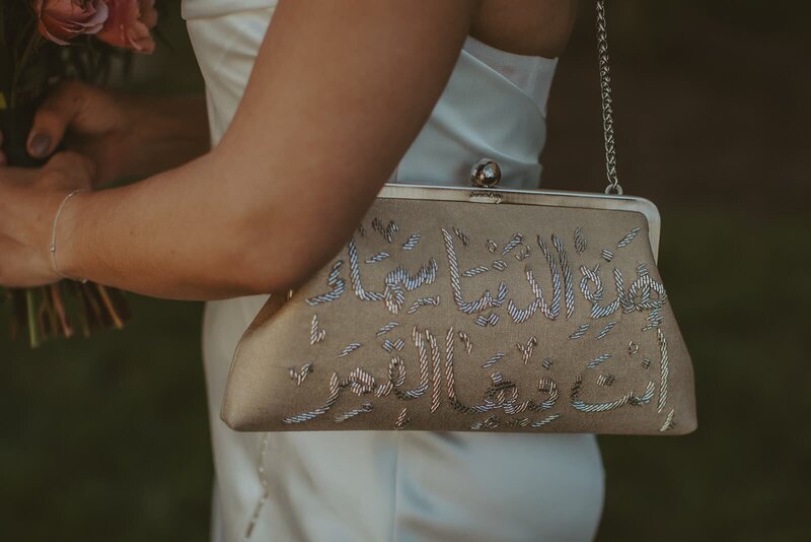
The photo places the silver bracelet located at (55, 236) at a depth of 102.9 centimeters.
The spot at (270, 155) appears at a camera distance of 88.6 centimeters.
Comparing how far the spot at (619, 386) and the spot at (153, 149) are from the camera, the farther is the spot at (153, 149).
The range from the camera to the spot at (69, 209) is 102.2 centimeters.
